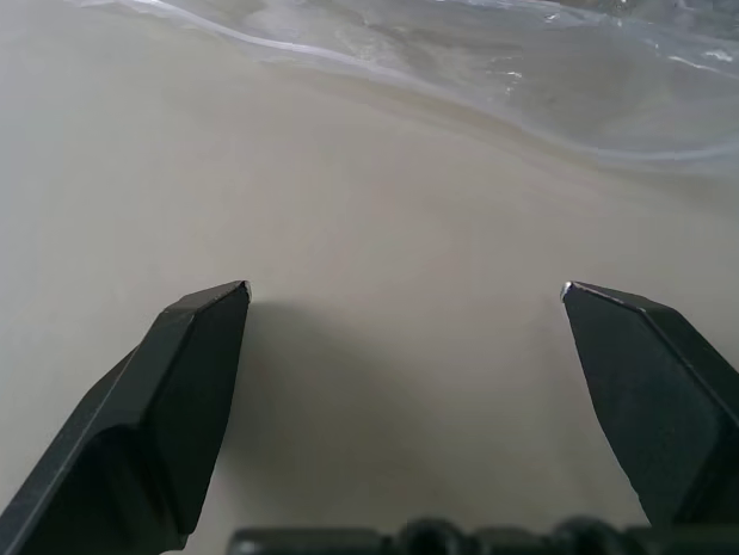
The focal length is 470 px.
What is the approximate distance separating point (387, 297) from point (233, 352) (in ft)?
0.12

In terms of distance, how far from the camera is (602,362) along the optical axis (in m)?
0.09

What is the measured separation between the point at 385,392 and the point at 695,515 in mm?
54

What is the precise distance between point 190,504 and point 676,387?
0.07 m

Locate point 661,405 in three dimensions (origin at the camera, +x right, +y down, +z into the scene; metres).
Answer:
(0.043, 0.019, 0.069)

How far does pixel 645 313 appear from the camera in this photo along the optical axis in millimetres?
75

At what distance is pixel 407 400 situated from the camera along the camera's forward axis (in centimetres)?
9.6

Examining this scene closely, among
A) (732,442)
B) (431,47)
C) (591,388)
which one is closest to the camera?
(732,442)

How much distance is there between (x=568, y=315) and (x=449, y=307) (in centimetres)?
2.5

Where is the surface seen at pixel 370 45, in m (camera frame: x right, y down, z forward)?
(0.000, -0.078, 0.157)

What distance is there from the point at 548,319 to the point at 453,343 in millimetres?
22

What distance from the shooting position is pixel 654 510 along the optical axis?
6.9 cm

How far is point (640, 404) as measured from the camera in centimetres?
7.4

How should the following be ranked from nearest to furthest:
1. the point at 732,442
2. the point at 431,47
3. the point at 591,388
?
the point at 732,442 → the point at 591,388 → the point at 431,47

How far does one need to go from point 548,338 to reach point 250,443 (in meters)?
0.07

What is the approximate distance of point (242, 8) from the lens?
169mm

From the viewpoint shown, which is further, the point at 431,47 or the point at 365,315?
the point at 431,47

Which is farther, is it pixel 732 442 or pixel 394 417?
pixel 394 417

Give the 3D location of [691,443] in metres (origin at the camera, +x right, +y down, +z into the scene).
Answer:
(0.044, 0.023, 0.063)

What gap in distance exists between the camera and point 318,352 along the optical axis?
0.10m

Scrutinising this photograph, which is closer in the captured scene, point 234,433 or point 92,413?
point 92,413

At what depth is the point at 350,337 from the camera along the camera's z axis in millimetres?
104

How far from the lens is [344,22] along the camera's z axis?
16.3 cm
